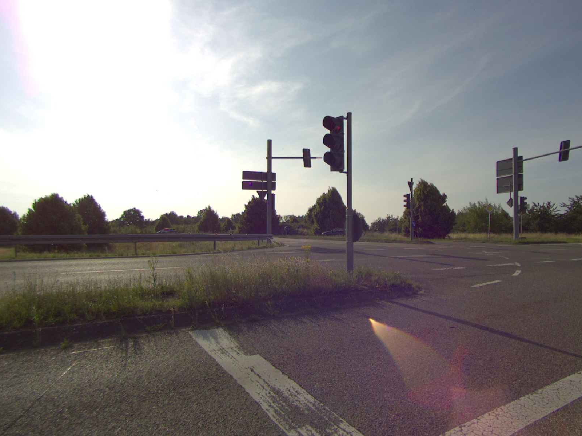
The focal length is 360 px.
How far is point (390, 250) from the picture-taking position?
17.0 meters

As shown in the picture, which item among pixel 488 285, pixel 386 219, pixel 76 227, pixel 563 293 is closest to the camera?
pixel 563 293

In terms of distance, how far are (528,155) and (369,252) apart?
19900 millimetres

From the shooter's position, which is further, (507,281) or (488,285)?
(507,281)

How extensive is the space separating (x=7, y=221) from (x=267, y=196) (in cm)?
7010

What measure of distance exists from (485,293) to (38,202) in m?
41.9

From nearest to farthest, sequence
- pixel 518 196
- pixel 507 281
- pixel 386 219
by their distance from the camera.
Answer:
1. pixel 507 281
2. pixel 518 196
3. pixel 386 219

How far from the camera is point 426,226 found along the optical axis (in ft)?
153

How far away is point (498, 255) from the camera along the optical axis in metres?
15.8

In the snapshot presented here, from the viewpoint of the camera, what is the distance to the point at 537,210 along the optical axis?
68.8 metres

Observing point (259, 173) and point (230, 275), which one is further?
point (259, 173)

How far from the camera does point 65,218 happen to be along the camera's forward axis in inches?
1485

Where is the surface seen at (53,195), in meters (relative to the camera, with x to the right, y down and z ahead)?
(-25.20, -2.31, 37.74)

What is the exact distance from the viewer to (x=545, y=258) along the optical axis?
48.3ft

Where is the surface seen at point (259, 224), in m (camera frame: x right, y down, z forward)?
(-5.79, 1.08, 65.15)

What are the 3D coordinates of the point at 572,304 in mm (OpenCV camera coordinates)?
(5178, 1530, 6650)

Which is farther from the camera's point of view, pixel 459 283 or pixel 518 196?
pixel 518 196

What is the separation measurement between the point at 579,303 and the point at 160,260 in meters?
11.0

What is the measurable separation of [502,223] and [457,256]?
211 feet

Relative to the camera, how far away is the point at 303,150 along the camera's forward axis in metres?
27.4

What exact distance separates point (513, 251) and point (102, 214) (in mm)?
54927

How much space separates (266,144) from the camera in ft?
85.3

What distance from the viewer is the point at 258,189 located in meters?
26.0
